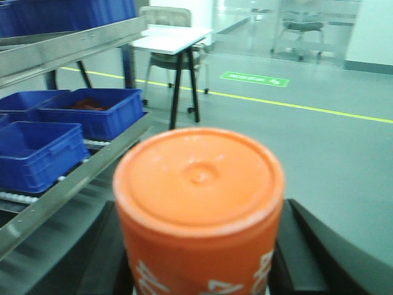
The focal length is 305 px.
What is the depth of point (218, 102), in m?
3.061
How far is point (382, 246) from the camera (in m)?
1.444
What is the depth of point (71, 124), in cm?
121.9
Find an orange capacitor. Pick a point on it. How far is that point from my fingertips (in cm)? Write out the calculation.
Where the fingertips would meet: at (196, 213), depth ≈ 12.0 cm
Orange capacitor: at (199, 209), depth ≈ 7.4 cm
Forward = object depth - fingertip depth = 7.4 - 12.0 = -4.6 cm
Right of the fingertips ≈ 0.1 cm
Down from the fingertips ≈ -1.2 cm
Total distance = √(forward² + right² + down²) = √((-4.6)² + 0.1² + (-1.2)²) = 4.8 cm
